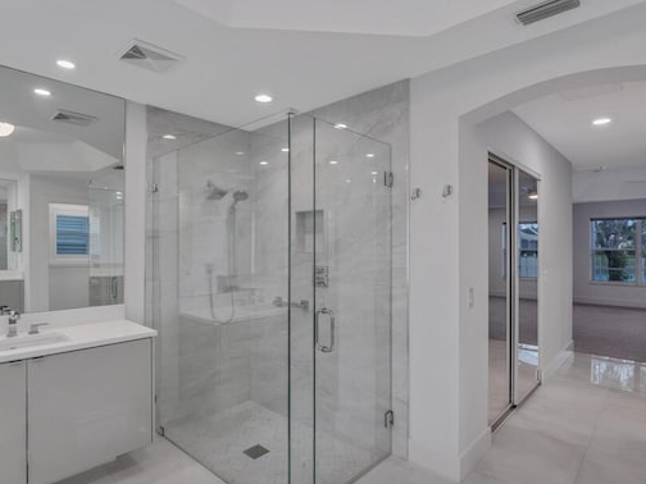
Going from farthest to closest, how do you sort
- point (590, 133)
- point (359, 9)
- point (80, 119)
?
point (590, 133), point (80, 119), point (359, 9)

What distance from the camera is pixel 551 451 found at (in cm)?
274

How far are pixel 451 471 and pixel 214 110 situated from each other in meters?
3.11

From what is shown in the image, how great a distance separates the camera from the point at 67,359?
228cm

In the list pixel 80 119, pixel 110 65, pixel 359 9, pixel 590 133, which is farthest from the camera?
pixel 590 133

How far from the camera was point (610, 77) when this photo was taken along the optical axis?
6.65 ft

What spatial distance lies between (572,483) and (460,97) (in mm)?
2474

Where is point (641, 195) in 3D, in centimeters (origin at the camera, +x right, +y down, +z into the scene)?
(611, -89, 742)

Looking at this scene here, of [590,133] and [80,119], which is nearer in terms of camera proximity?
[80,119]

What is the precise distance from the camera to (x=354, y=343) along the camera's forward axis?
274 centimetres

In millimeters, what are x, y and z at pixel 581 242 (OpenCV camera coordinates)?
(6439, 20, 9649)

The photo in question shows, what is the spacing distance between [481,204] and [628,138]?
2987mm

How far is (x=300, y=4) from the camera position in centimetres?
199

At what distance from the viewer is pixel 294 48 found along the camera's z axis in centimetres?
222

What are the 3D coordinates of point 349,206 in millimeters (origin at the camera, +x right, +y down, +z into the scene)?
(185, -242, 2728)

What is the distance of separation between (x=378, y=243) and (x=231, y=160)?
140 cm

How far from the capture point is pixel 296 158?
2635 mm

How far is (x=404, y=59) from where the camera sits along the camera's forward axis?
2347 mm

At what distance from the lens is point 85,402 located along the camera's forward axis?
91.9 inches

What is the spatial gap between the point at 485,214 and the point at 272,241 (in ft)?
5.17

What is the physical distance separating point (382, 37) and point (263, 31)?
24.4 inches

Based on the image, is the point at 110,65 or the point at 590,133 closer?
the point at 110,65
